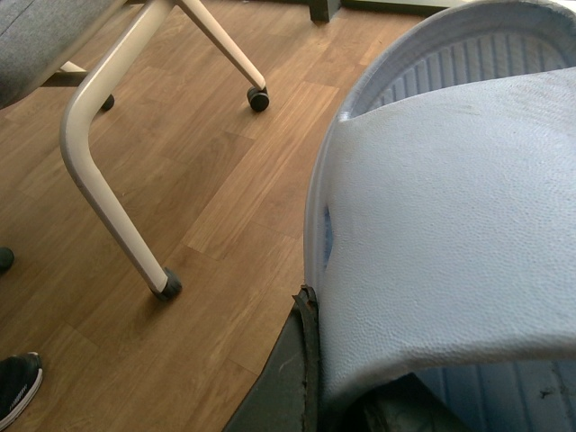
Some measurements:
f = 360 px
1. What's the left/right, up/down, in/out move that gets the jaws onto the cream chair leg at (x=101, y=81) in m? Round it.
0.23 to the left, then 0.00 up, then 0.37 forward
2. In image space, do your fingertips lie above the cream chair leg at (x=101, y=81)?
no
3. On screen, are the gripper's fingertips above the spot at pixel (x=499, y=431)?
yes
